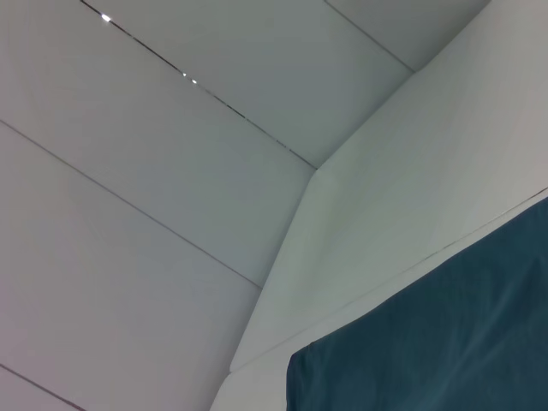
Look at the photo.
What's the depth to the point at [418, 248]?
Roughly 60.1 cm from the viewpoint.
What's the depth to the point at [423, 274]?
Roughly 55.6 cm from the viewpoint.
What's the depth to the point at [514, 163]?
Roughly 52.9 cm from the viewpoint.
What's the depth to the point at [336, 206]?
Roughly 101.2 cm from the viewpoint.
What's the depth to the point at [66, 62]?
Roughly 113.6 cm from the viewpoint.
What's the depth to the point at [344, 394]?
Roughly 54.3 cm from the viewpoint.
